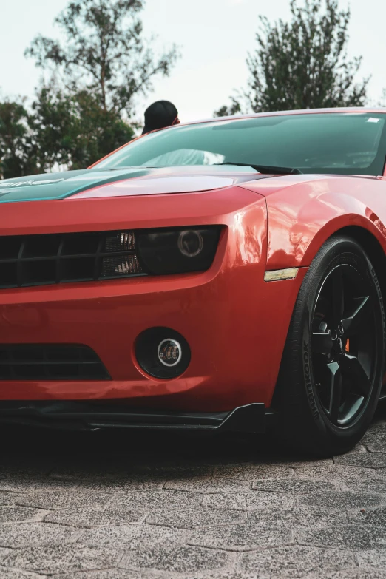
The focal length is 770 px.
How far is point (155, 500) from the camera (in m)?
2.295
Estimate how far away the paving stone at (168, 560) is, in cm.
182.5
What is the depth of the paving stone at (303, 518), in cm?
211.9
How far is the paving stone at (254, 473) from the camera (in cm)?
257.6
